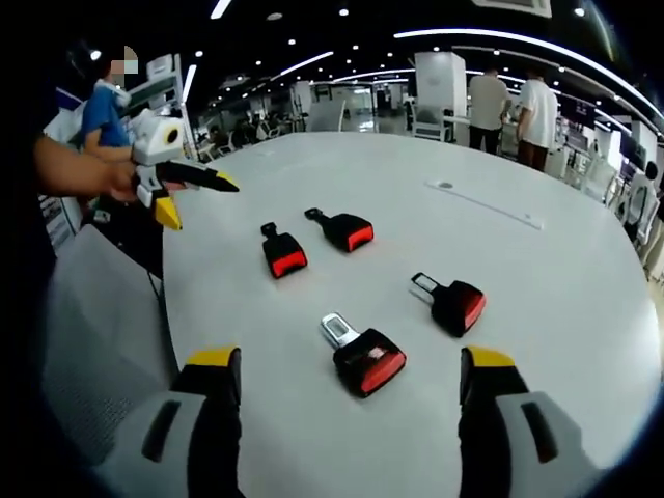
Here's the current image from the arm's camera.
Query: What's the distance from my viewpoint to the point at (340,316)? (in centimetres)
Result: roughly 22.5 centimetres
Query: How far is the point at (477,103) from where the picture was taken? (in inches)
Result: roughly 59.9 inches
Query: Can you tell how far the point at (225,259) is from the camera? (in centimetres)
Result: roughly 33.0 centimetres
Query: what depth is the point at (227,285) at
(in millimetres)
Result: roughly 281 millimetres
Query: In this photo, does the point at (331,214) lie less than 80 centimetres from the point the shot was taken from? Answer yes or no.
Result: yes
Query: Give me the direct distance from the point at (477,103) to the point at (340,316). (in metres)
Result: roughly 2.521 metres
